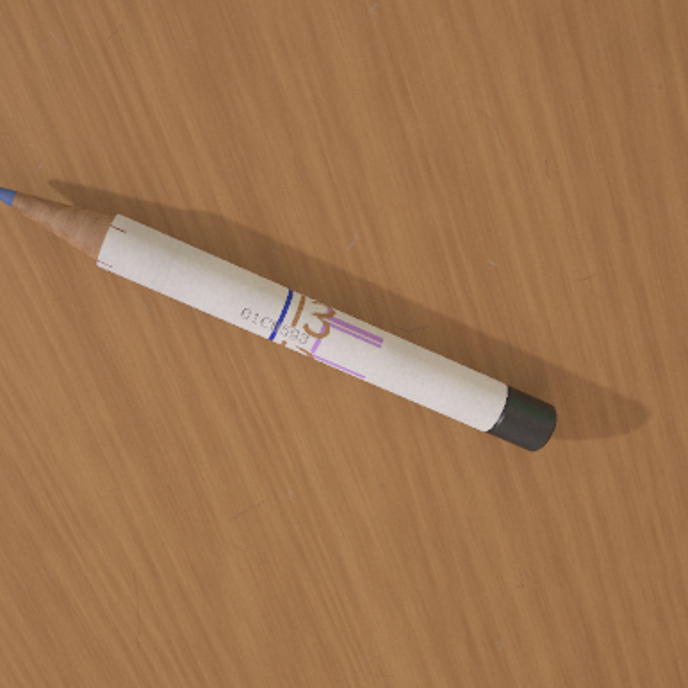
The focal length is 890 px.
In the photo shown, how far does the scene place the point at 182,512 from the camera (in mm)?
219

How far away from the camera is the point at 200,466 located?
21.5 centimetres

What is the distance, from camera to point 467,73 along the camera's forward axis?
0.195m

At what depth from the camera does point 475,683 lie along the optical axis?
0.238m

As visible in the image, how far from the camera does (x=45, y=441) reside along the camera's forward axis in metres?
0.211

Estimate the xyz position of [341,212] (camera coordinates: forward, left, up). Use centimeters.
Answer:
(20.1, 0.1, 2.9)

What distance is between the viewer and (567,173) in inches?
7.96

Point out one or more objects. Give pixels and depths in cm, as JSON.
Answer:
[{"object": "marker", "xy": [293, 319], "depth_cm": 19.5}]

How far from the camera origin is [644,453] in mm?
222

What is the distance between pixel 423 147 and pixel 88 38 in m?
0.075

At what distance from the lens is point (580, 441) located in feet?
0.721

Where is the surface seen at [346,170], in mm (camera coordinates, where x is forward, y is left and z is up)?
(199, 0, 38)
